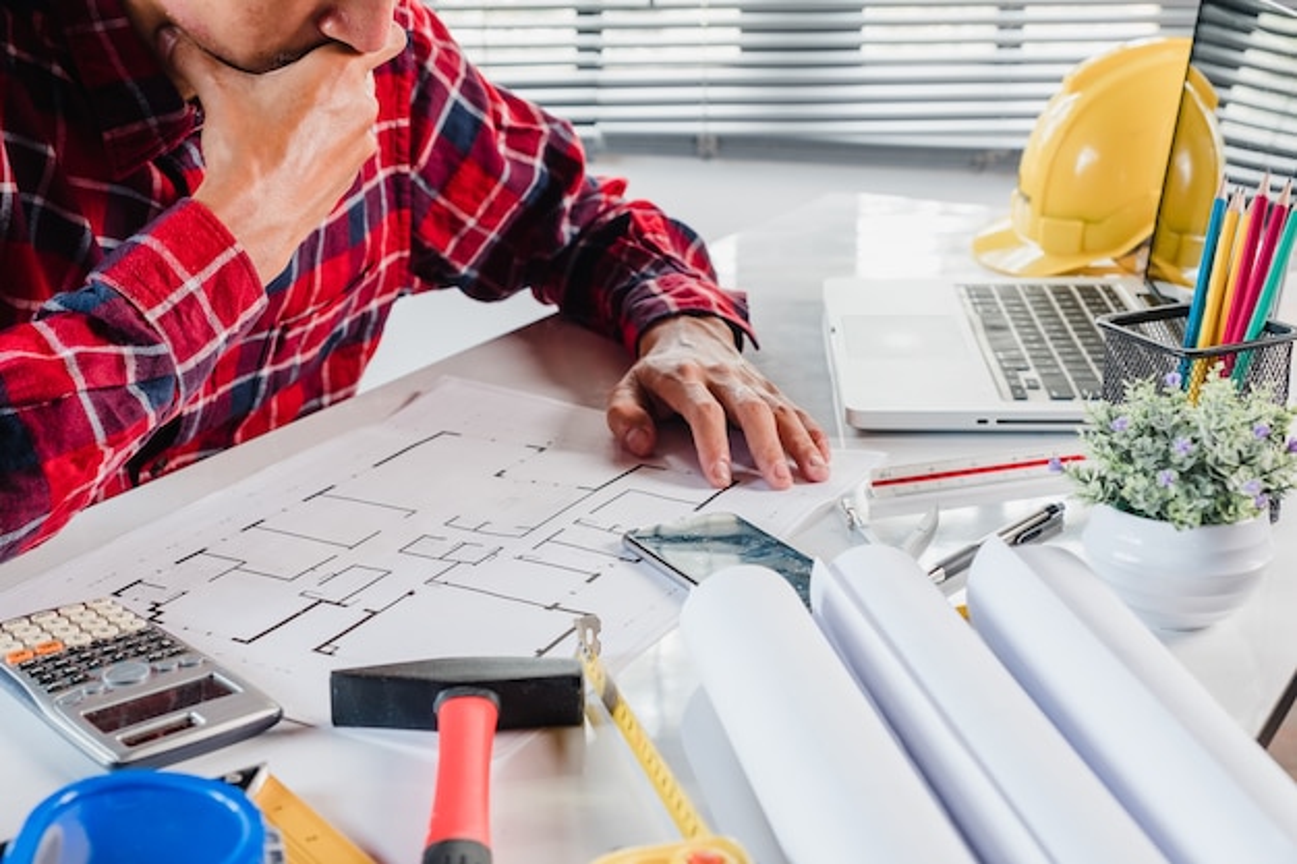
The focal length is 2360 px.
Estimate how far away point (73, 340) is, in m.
1.409
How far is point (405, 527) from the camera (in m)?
1.429
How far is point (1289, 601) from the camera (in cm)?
134.6
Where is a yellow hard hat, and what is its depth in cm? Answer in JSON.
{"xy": [1113, 166], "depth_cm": 205.9}
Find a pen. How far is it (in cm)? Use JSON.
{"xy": [1007, 535], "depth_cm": 140.0}
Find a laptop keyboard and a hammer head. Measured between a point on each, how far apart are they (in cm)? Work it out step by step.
Laptop keyboard: pixel (1043, 336), depth ≈ 177.1 cm
Hammer head: pixel (436, 676), depth ≈ 119.0 cm
Difference in the image plane ≈ 44.9 cm
Depth difference = 177.1 - 119.0 = 58.1 cm
Straight-line distance = √(difference in the image plane² + depth difference²) = √(44.9² + 58.1²) = 73.4 cm
